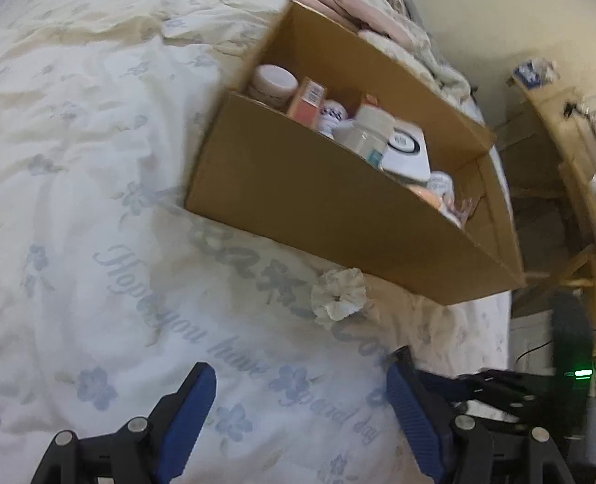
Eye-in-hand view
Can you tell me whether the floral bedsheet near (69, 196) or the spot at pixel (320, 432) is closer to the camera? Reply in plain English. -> Comparing the floral bedsheet near (69, 196) and the spot at pixel (320, 432), the smaller distance from the camera belongs to the floral bedsheet near (69, 196).
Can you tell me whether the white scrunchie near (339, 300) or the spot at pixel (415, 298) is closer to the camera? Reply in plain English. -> Comparing the white scrunchie near (339, 300) and the spot at pixel (415, 298), the smaller distance from the camera belongs to the white scrunchie near (339, 300).
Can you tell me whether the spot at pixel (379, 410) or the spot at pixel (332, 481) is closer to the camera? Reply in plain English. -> Comparing the spot at pixel (379, 410) and the spot at pixel (332, 481), the smaller distance from the camera belongs to the spot at pixel (332, 481).
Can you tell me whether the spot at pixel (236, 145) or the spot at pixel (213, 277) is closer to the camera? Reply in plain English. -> Comparing the spot at pixel (236, 145) and the spot at pixel (213, 277), the smaller distance from the camera belongs to the spot at pixel (236, 145).
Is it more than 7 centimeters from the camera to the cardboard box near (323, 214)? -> Yes
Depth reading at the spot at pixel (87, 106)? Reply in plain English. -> The camera depth at the spot at pixel (87, 106) is 16.7 centimeters.
